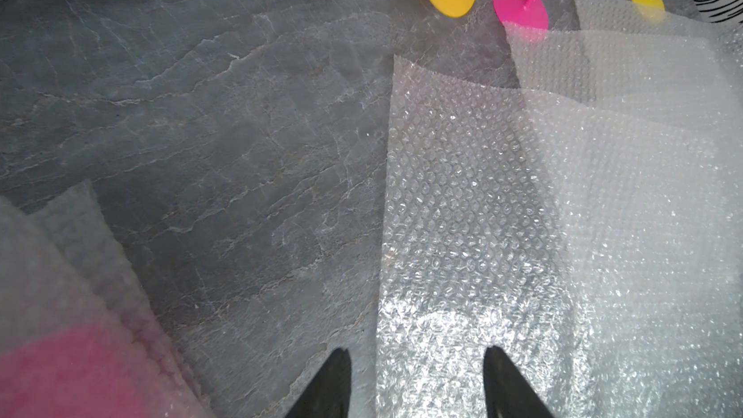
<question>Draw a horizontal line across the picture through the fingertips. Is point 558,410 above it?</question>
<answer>no</answer>
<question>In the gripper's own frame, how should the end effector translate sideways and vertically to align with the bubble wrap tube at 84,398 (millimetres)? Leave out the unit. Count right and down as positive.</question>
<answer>(-164, 64)</answer>
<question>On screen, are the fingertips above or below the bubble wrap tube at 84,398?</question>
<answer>above</answer>
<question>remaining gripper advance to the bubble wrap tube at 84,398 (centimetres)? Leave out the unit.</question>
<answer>2.6</answer>
